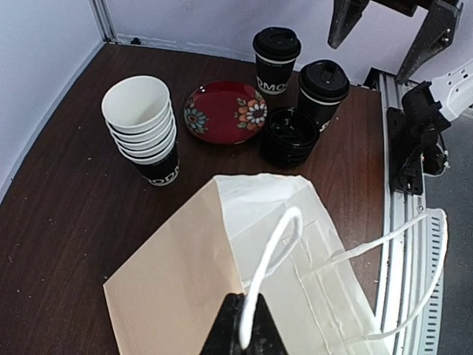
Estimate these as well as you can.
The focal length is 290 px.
Looking at the picture, what's the actual width of the cup at (x=277, y=45)?
Answer: Approximately 71 mm.
